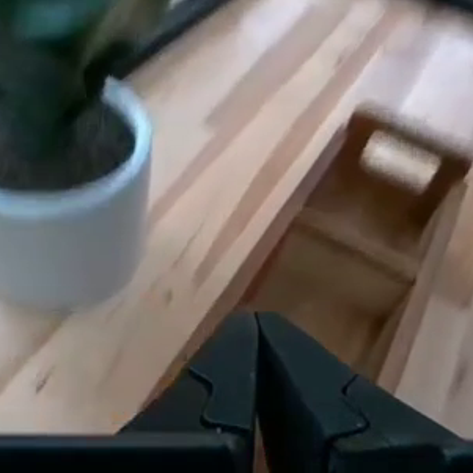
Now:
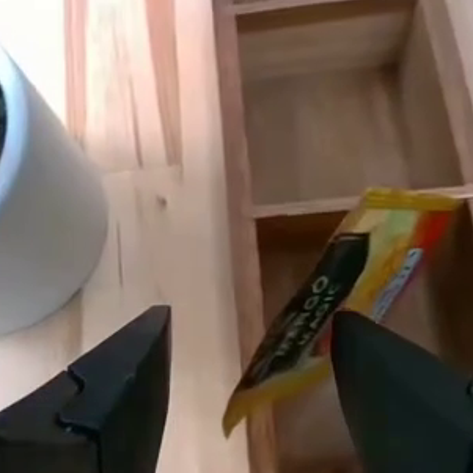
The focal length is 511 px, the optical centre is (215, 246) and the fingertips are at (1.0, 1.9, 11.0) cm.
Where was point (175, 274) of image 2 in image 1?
[140, 347]
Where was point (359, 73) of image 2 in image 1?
[355, 310]
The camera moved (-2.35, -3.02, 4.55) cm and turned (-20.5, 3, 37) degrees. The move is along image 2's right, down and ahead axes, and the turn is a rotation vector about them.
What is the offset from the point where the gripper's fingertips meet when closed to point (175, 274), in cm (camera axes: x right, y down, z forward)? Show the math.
In image 1: (140, 347)
Lens distortion: small
With the camera's turn undone = (140, 347) rotated by (20.5, -3, -37) degrees = (134, 208)
Parallax in y = 208 − 274 = -66 px
Pixels from centre = 208 − 246 = -38 px
Depth = (focal length × move down − pixels from centre × move ahead) ÷ parallax = (511 × (-3.02) − (-38) × 4.55) ÷ (-66) = (-1543.22 − (-172.9)) ÷ (-66) = -1370.32 ÷ (-66) = 20.8 cm
Right of the camera = (x − centre x) × depth ÷ focal length = (175 − 215) × 20.8 ÷ 511 = -1.6 cm
Down from the camera = (y − centre y) × depth ÷ focal length = (274 − 246) × 20.8 ÷ 511 = 1.1 cm
From the fingertips = (right, down, depth) − fingertips = (-1.6, 1.1, 20.8) − (1.0, 1.9, 11.0) = (-2.6, -0.8, 9.8) cm
Would the fingertips close on that exact spot? no
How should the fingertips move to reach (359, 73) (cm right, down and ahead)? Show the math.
In image 1: (355, 310)
Lens distortion: small
With the camera's turn undone = (355, 310) rotated by (20.5, -3, -37) degrees = (286, 44)
Parallax in x = 286 − 359 = -73 px
Pixels from centre = 286 − 215 = 71 px
Depth = (focal length × move right − pixels from centre × move ahead) ÷ parallax = (511 × (-2.35) − 71 × 4.55) ÷ (-73) = (-1200.85 − 323.05) ÷ (-73) = -1523.9 ÷ (-73) = 20.9 cm
Right of the camera = (x − centre x) × depth ÷ focal length = (359 − 215) × 20.9 ÷ 511 = 5.9 cm
Down from the camera = (y − centre y) × depth ÷ focal length = (73 − 246) × 20.9 ÷ 511 = -7.1 cm
From the fingertips = (right, down, depth) − fingertips = (5.9, -7.1, 20.9) − (1.0, 1.9, 11.0) = (4.9, -9.0, 9.9) cm
Would the fingertips close on that exact spot? no
